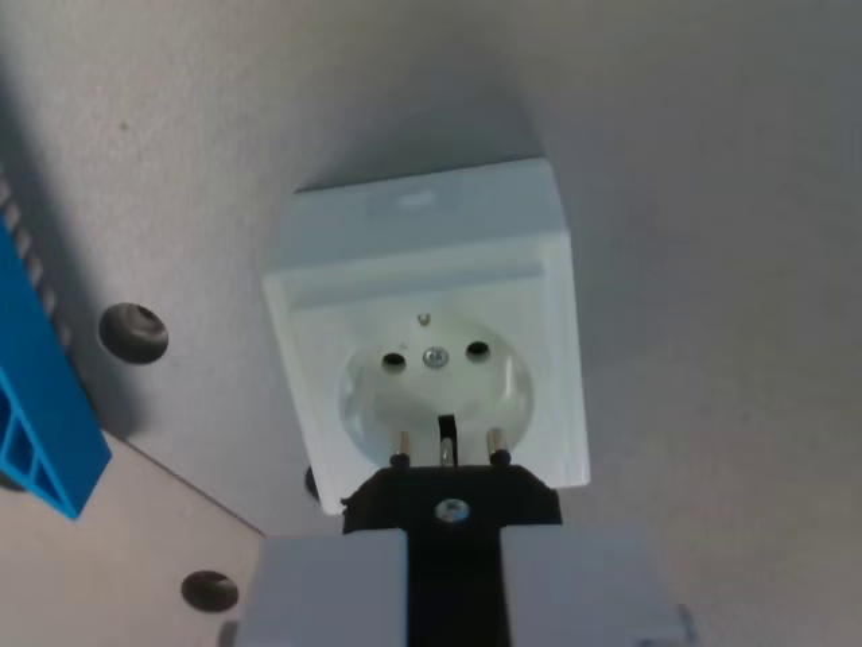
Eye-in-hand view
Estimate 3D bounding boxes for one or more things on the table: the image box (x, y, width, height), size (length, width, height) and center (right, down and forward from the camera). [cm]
white power socket: [264, 160, 325, 354]; [5.9, 5.8, 5.1]; [0.1, 0.0, 18.7] cm

